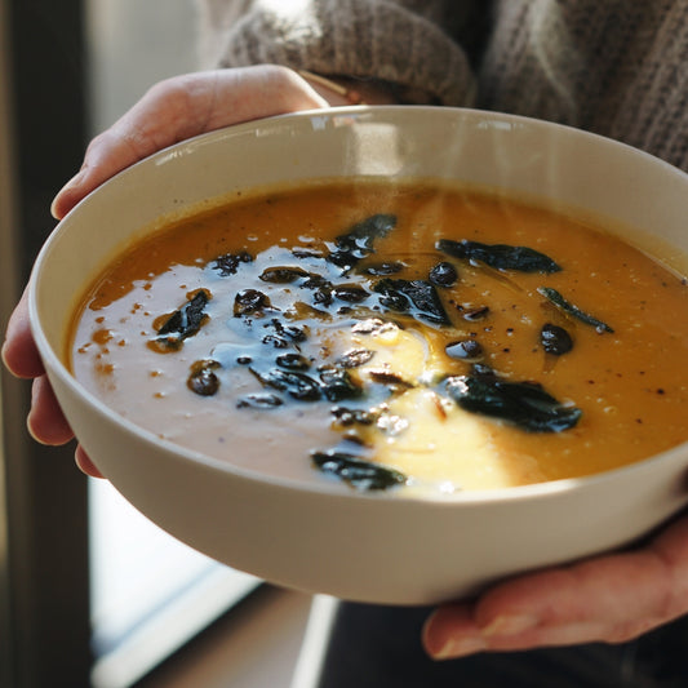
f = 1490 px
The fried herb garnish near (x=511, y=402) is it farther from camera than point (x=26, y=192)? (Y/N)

N

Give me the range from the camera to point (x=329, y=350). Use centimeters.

43.2 cm

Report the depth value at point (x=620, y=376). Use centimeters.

42.9 cm

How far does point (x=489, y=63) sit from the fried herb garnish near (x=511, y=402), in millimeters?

224 mm

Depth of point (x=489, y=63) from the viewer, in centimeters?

59.5 cm

